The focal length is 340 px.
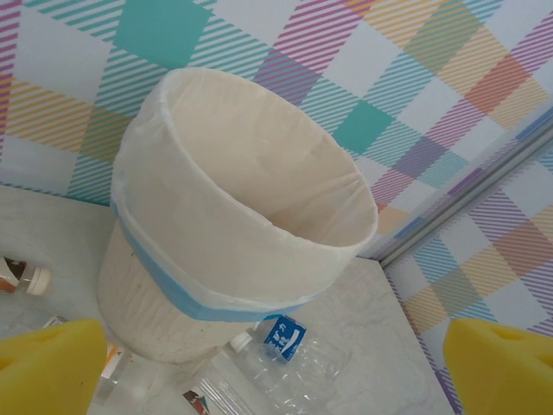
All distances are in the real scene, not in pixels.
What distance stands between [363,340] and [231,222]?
542 mm

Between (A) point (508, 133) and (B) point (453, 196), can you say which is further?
(B) point (453, 196)

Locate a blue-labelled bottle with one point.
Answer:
[287, 339]

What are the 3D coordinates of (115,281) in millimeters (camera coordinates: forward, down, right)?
(390, 84, -181)

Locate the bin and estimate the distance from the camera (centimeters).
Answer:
(199, 225), 26.6 centimeters

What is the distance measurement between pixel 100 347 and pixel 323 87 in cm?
48.5

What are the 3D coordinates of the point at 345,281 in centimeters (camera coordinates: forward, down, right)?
(78.3, 16.8, 17.0)

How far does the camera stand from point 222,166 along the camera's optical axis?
496 millimetres

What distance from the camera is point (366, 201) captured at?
15.74 inches

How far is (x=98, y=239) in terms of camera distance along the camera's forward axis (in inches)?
19.87

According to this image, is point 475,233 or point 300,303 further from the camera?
point 475,233

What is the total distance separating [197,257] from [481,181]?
2.389 feet

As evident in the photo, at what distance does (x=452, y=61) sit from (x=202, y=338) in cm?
53.9

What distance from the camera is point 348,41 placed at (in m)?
0.46

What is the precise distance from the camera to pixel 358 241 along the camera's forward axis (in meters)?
0.33

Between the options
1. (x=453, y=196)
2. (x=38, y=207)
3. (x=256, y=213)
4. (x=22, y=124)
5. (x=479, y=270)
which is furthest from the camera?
(x=453, y=196)

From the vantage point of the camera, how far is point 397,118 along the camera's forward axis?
0.58m

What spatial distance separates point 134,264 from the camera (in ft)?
1.14

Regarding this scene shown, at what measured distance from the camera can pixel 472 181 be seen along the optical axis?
774 mm
